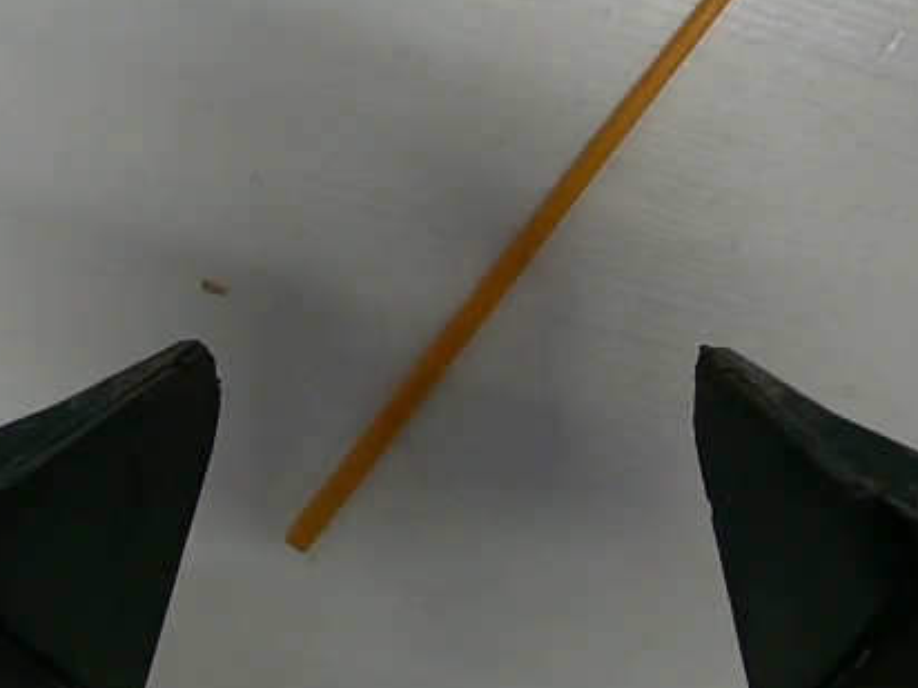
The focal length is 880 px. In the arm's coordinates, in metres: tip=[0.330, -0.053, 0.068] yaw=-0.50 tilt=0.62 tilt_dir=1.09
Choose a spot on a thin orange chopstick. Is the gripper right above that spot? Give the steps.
Thin orange chopstick: pixel (491, 290)
Going straight down, the gripper lands at: (465, 269)
Offset right in the image: about 0.006 m
Offset up in the image: about -0.006 m
Image right, in the arm's axes = (cos(yaw), sin(yaw)) = (cos(-0.50), sin(-0.50)) = (0.878, -0.479)
Image up, in the arm's axes = (-sin(yaw), cos(yaw)) = (0.479, 0.878)
Move = offset right * image right + offset up * image up = 0.006 * (0.878, -0.479) + (-0.006) * (0.479, 0.878) = (0.002, -0.008) m
Goal = tip + move = (0.330, -0.053) + (0.002, -0.008) = (0.332, -0.061) m
Distance to move = sqrt(0.002^2 + (-0.008)^2) = 0.008 m
Lined up (within 0.02 m)? 0.008 < 0.02, so yes
